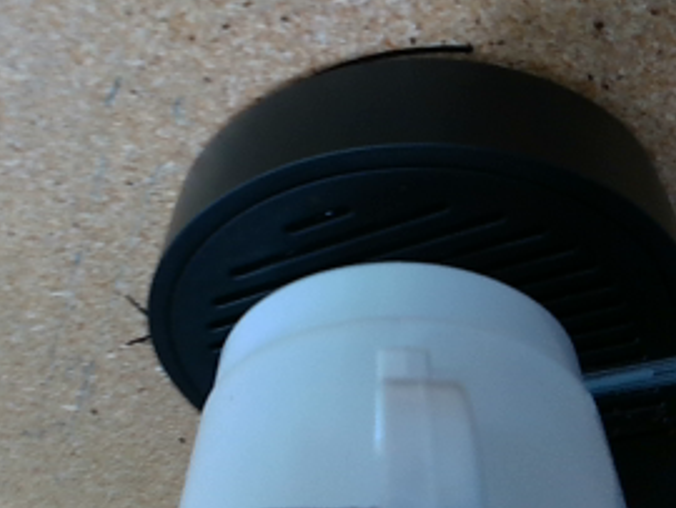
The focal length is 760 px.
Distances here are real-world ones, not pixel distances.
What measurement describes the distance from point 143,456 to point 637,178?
0.202 metres

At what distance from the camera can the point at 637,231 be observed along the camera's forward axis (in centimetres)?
14.0

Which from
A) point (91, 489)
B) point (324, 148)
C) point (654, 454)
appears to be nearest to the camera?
point (324, 148)

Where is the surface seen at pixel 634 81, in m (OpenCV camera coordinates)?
(0.059, -0.034, 0.153)

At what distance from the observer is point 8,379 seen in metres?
0.246

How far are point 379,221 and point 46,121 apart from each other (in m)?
0.080

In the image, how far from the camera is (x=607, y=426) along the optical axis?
188mm

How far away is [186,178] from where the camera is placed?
0.165 m

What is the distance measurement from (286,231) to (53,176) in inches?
2.67

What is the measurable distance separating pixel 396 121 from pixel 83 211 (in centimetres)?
9.1

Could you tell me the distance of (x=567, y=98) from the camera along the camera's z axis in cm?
14.8

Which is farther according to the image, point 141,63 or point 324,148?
point 141,63

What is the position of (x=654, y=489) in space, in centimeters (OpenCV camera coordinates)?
(7.4, 5.5, 18.0)

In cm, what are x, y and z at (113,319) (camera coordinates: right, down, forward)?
(-6.4, 1.9, 21.9)

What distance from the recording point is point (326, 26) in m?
0.148

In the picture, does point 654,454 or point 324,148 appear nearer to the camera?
point 324,148

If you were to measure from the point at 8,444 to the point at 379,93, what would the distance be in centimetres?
20.8

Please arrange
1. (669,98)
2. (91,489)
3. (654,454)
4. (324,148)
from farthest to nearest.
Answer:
(91,489), (654,454), (669,98), (324,148)

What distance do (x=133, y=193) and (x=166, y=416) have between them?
0.329ft

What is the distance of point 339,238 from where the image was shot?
5.81 inches

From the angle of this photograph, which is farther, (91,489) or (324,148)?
(91,489)

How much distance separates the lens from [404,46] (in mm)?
150

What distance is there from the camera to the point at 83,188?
183 mm
